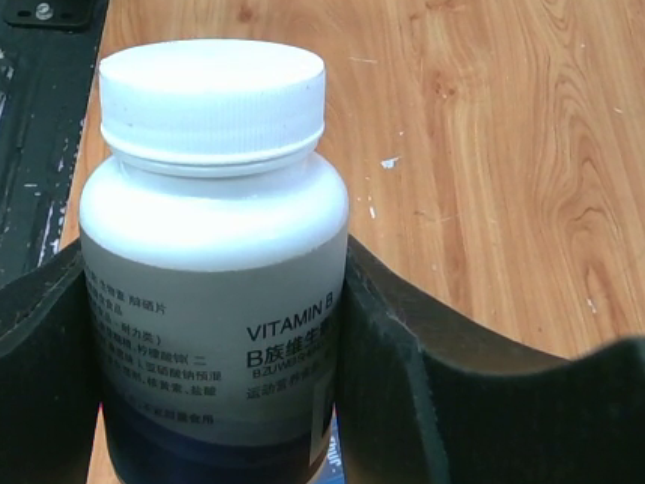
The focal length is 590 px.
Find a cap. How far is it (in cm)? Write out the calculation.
Location: (193, 102)
Edge pixels: (101, 102), (324, 102)
Size in pixels = 324 − 101 = 223 px
Physical size ≈ 3.5 cm
Depth = focal length × physical size ÷ size in pixels = 590 × 3.5 ÷ 223 = 9.3 cm
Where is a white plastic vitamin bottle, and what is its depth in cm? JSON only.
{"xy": [215, 212], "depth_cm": 9.0}
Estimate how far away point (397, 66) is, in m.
0.467
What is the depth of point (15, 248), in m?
0.388
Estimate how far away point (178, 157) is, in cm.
8.7
